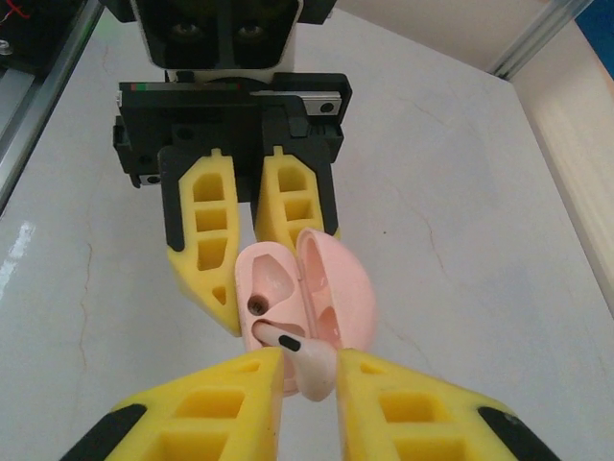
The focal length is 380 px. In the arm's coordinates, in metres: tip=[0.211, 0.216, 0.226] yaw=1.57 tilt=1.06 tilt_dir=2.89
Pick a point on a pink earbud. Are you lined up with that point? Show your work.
Pink earbud: pixel (312, 357)
Where the gripper would land if lowered straight down: (295, 372)
Gap right in the picture ≈ 0.004 m
Gap up in the picture ≈ 0.004 m
Picture right, in the arm's axes = (cos(yaw), sin(yaw)) = (cos(1.57), sin(1.57)) = (0.001, 1.000)
Picture up, in the arm's axes = (-sin(yaw), cos(yaw)) = (-1.000, 0.001)
Move = gap right × picture right + gap up × picture up = 0.004 × (0.001, 1.000) + 0.004 × (-1.000, 0.001) = (-0.004, 0.004) m
Goal = tip + move = (0.211, 0.216) + (-0.004, 0.004) = (0.207, 0.220) m
Length of the move = √((-0.004)² + 0.004²) = 0.006 m
Lined up (within 0.02 m)? 0.006 < 0.02, so yes
